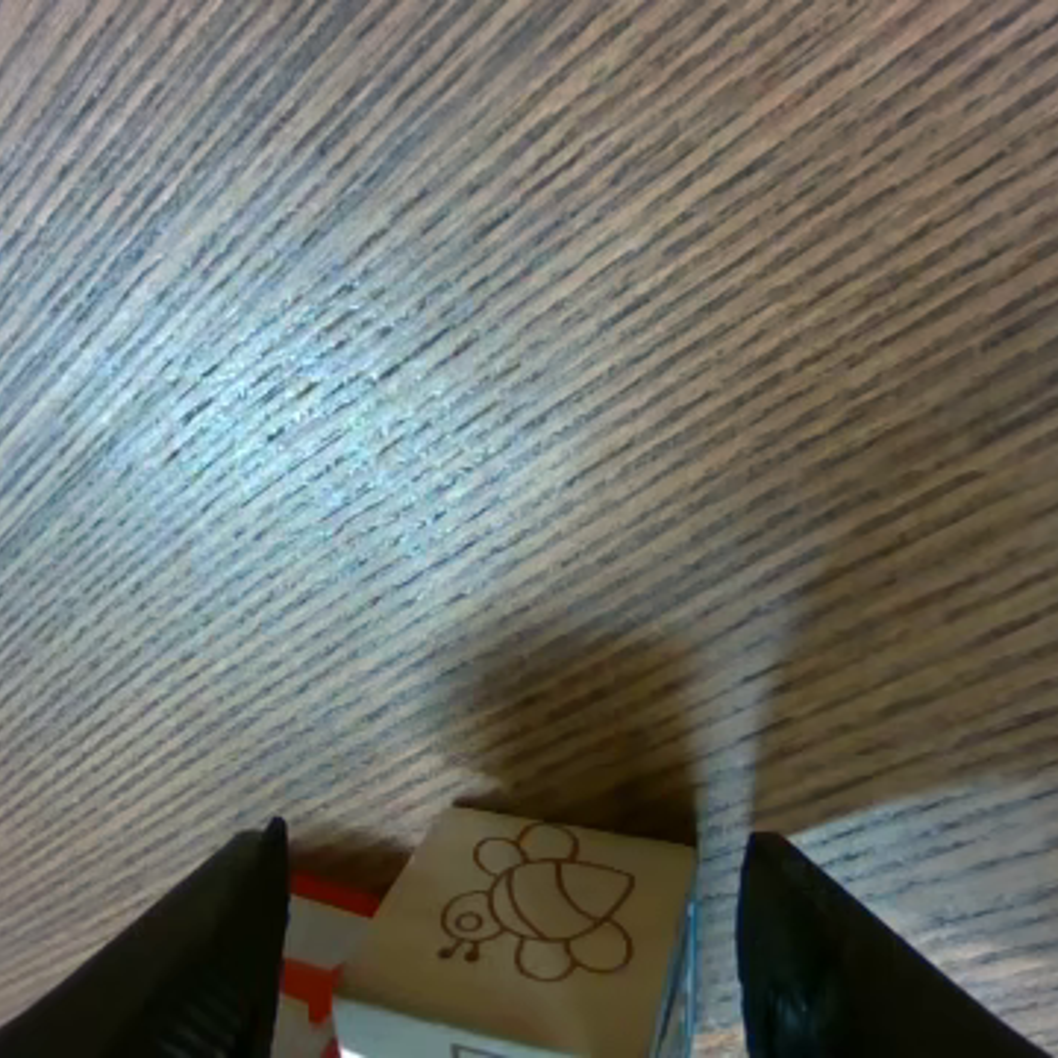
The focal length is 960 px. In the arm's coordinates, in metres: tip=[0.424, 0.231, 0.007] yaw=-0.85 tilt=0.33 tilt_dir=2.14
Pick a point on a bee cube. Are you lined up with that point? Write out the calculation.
Bee cube: at (524, 959)
Going straight down, the gripper lands at: (555, 782)
Offset right in the picture: about 0.003 m
Offset up in the picture: about -0.006 m
Picture right, in the arm's axes = (cos(yaw), sin(yaw)) = (cos(-0.85), sin(-0.85)) = (0.660, -0.751)
Picture up, in the arm's axes = (-sin(yaw), cos(yaw)) = (0.751, 0.660)
Move = offset right * picture right + offset up * picture up = 0.003 * (0.660, -0.751) + (-0.006) * (0.751, 0.660) = (-0.003, -0.006) m
New position = tip + move = (0.424, 0.231) + (-0.003, -0.006) = (0.421, 0.225) m
Distance to move = sqrt((-0.003)^2 + (-0.006)^2) = 0.007 m
Lined up (within 0.02 m)? 0.007 < 0.02, so yes
